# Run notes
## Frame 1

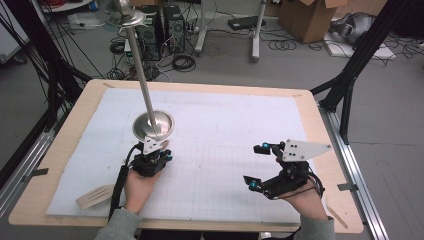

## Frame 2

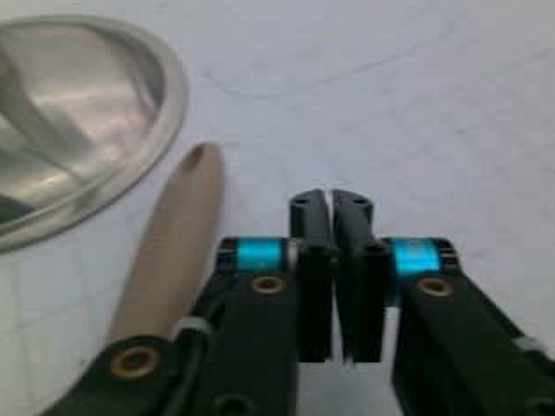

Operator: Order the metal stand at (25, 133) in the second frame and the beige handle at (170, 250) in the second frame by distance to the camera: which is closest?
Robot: beige handle
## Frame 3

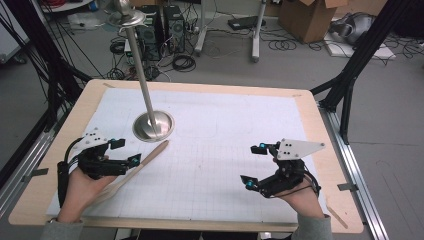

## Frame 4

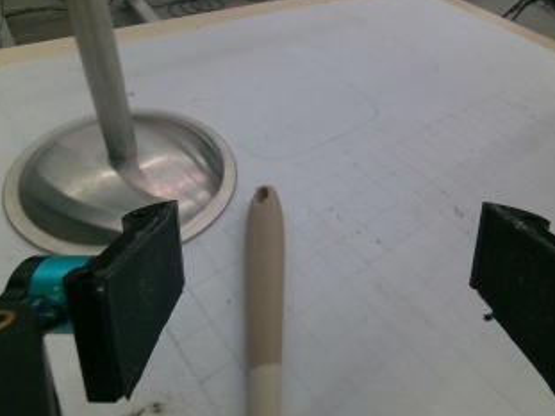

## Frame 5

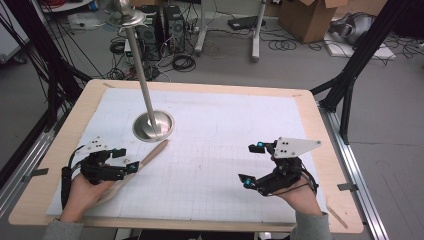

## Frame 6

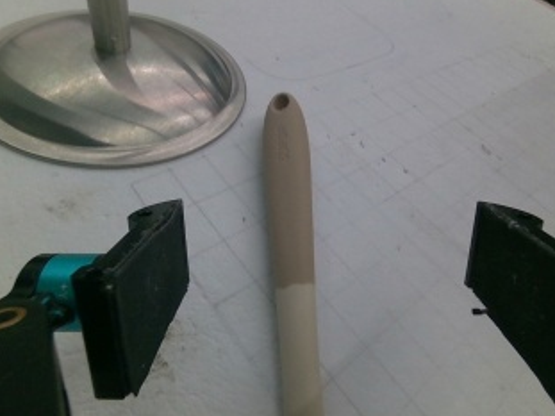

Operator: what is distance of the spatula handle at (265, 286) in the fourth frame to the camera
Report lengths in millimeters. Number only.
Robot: 209
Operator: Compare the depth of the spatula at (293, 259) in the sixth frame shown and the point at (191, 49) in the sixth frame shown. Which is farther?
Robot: point at (191, 49) in the sixth frame shown
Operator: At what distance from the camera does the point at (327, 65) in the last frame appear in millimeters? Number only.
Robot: 284
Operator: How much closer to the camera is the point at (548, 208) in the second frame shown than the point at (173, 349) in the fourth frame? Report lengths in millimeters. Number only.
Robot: 51
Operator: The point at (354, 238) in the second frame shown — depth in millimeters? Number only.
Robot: 76
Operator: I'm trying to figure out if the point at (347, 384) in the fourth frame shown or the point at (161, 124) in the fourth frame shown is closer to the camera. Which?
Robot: point at (347, 384) in the fourth frame shown
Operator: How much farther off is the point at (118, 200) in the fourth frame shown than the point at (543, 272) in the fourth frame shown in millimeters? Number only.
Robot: 170
